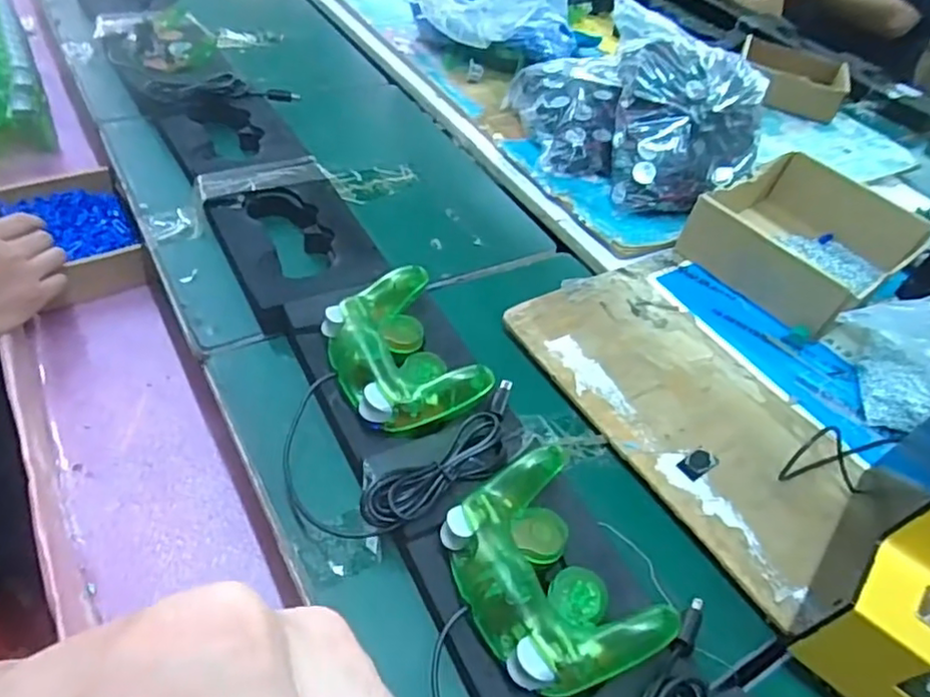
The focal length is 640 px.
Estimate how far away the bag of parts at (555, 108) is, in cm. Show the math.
Edges: (562, 58), (563, 174)
Real span ≈ 15.0 cm
Apparent span = √((563 − 562)² + (174 − 58)²) = 116 px
Distance from the camera = focal length × real span / apparent span = 640 × 15.0 / 116 = 82.8 cm
